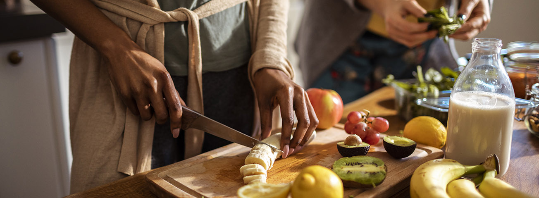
Query: Quick check: the glass jar @ (482, 108) wider than 5 centimetres? (yes/no)
Result: Yes.
Query: Determine the distance from the knife @ (217, 129) to the glass jar @ (482, 108). Reply in plain English.
Result: It's about 42.4 centimetres.
